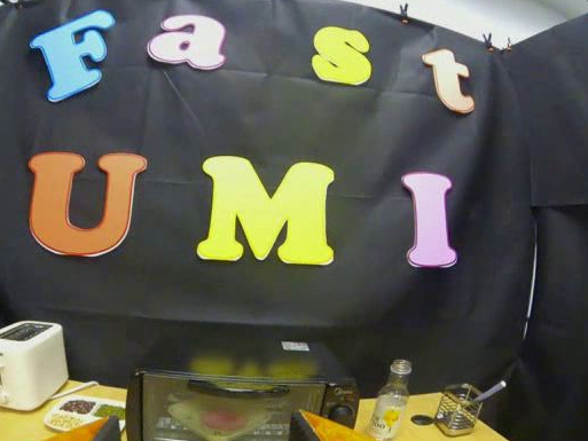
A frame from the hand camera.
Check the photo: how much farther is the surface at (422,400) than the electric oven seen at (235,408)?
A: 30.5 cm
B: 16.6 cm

A

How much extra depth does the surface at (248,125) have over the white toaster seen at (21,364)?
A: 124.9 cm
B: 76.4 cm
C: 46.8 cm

C

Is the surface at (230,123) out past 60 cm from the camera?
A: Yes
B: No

A

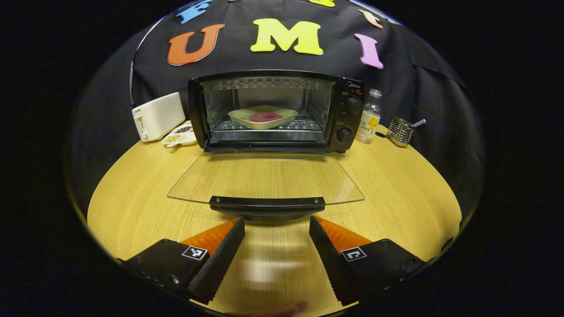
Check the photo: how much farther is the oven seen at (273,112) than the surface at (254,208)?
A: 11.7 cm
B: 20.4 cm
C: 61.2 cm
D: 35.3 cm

B

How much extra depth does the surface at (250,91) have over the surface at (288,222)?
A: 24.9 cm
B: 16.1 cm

A

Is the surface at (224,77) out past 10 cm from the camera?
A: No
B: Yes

B

